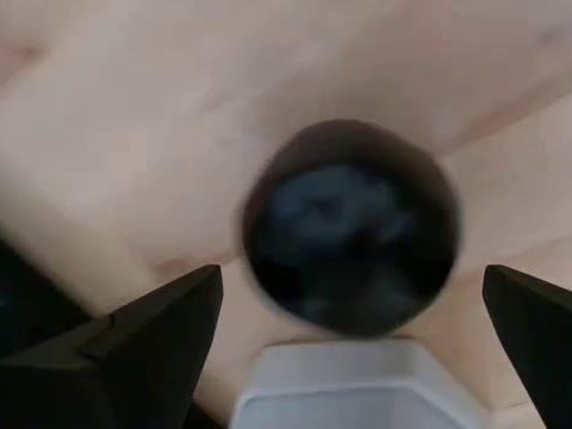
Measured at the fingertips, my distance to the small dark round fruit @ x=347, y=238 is 3.0 cm.
